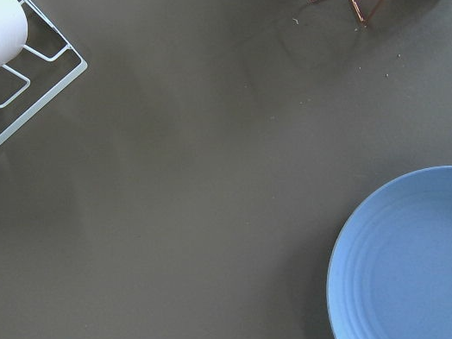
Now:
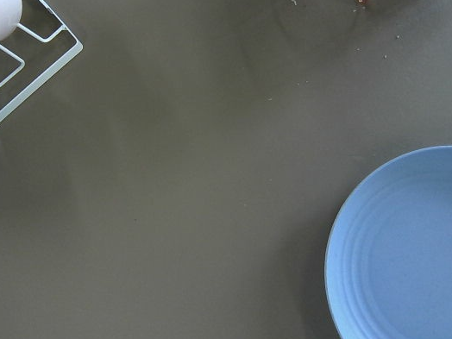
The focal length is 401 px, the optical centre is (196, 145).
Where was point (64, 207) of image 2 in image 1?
[69, 224]
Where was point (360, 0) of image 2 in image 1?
[362, 19]
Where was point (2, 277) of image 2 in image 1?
[8, 293]
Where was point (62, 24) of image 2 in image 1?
[67, 43]
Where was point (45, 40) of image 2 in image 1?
[50, 59]
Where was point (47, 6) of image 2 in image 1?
[52, 26]
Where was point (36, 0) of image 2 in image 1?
[41, 20]
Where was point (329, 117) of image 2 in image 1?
[330, 136]
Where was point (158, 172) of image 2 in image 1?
[161, 190]
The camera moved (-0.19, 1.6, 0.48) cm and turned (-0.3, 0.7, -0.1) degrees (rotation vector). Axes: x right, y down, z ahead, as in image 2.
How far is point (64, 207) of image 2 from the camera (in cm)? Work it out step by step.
Same point in image 1: (69, 224)
Lens distortion: small
Without the rotation = (69, 224) rotated by (0.3, -0.7, 0.1) degrees = (64, 222)
Shift in y = 222 - 207 = 15 px
Pixels from centre = 222 - 145 = 77 px
Depth = (focal length * move down - pixels from centre * move ahead) / shift = (401 * 1.6 - 77 * 0.48) / 15 = (641.6 - 36.96) / 15 = 604.64 / 15 = 40.3 cm
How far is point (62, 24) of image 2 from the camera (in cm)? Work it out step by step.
Same point in image 1: (67, 43)
Lens distortion: small
Without the rotation = (67, 43) rotated by (0.3, -0.7, 0.1) degrees = (62, 40)
Shift in y = 40 - 24 = 16 px
Pixels from centre = 40 - 145 = -105 px
Depth = (focal length * move down - pixels from centre * move ahead) / shift = (401 * 1.6 - (-105) * 0.48) / 16 = (641.6 - (-50.4)) / 16 = 692 / 16 = 43.2 cm
